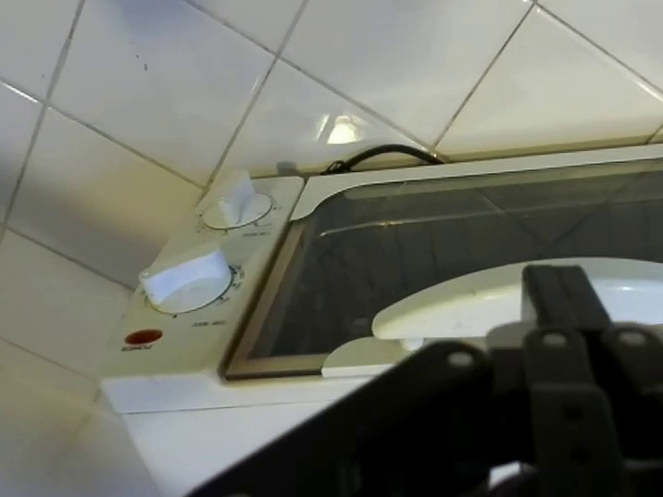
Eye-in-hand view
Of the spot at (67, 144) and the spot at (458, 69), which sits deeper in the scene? The spot at (67, 144).
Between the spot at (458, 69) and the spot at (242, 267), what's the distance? 175 millimetres.
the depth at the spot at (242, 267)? 356 millimetres.
